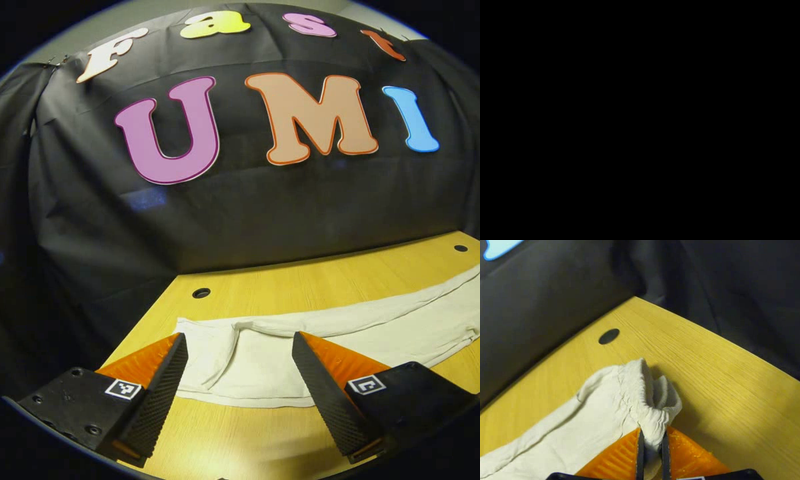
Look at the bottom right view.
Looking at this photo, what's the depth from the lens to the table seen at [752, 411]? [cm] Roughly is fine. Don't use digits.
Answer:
Seventeen centimetres.
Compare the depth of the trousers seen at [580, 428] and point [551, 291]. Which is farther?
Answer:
Point [551, 291].
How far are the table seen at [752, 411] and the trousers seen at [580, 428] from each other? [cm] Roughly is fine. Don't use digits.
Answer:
Twenty-two centimetres.
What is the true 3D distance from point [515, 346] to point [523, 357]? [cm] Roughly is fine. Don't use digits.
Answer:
Five centimetres.
